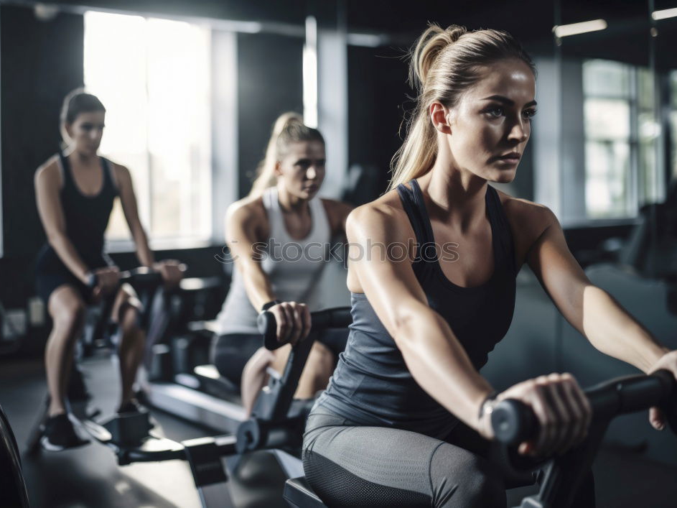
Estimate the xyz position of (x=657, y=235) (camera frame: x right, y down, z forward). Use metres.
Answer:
(1.15, -0.07, 2.59)

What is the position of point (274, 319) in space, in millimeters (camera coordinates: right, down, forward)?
(-140, 143, 1566)

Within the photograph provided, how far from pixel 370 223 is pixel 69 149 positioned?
2.15 m

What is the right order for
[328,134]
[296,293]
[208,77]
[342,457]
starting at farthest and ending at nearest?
[208,77]
[328,134]
[296,293]
[342,457]

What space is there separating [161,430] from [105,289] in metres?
0.88

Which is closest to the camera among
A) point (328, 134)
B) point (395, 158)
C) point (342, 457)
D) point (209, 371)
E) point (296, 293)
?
point (342, 457)

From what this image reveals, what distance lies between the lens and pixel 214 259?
18.7 ft

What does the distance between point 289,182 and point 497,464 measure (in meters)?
1.40

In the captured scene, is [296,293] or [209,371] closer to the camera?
[296,293]

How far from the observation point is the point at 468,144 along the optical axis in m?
1.14

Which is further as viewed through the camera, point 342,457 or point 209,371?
point 209,371

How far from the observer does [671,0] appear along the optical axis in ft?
7.55

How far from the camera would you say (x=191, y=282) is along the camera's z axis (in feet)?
14.6

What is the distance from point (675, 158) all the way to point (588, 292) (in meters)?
1.51

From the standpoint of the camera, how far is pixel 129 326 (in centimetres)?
294

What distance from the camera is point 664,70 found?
2427mm

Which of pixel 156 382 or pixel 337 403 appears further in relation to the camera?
pixel 156 382

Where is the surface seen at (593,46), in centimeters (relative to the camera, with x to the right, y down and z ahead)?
(96, -78, 270)

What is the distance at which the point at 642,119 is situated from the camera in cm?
256

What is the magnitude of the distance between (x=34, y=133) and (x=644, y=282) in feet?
12.8

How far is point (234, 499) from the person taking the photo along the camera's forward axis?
7.84ft

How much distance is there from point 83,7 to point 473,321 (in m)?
4.11

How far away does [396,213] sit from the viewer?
1165 mm
